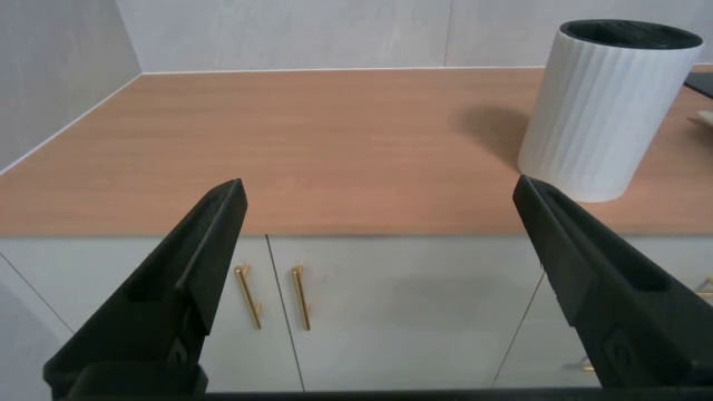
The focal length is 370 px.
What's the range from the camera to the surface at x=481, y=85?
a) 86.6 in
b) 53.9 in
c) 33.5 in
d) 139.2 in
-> c
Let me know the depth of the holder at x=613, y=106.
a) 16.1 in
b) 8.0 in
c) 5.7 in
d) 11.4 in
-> a
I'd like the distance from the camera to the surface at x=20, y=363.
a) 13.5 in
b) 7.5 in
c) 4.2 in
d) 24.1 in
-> d
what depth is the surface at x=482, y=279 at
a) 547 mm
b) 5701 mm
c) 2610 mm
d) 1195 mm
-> a
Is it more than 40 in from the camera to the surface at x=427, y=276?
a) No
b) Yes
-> a
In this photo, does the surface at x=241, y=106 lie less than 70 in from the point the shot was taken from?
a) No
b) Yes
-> b
